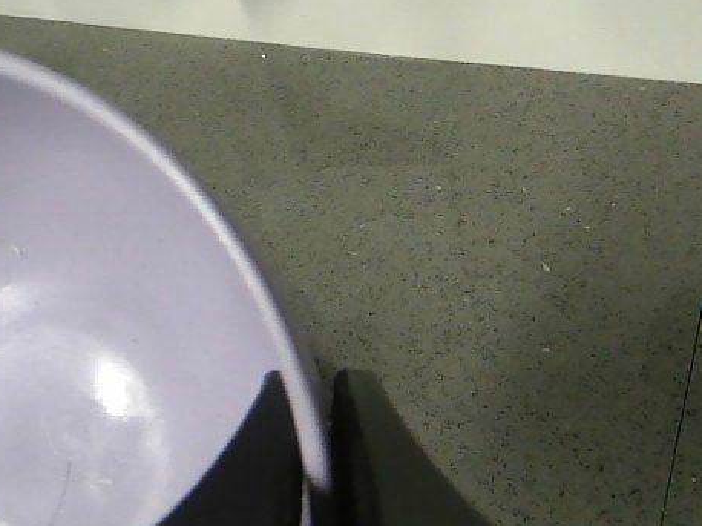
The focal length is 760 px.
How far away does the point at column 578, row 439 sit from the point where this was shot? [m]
Roughly 0.430 m from the viewpoint.
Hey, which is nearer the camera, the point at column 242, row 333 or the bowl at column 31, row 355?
The point at column 242, row 333 is nearer.
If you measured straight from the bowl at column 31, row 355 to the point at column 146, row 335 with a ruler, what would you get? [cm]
Roughly 2.8 cm.
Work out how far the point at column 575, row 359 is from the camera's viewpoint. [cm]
I'd estimate 46.0 cm.
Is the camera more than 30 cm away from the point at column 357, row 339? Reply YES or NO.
YES
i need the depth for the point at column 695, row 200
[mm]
It's roughly 516 mm from the lens.
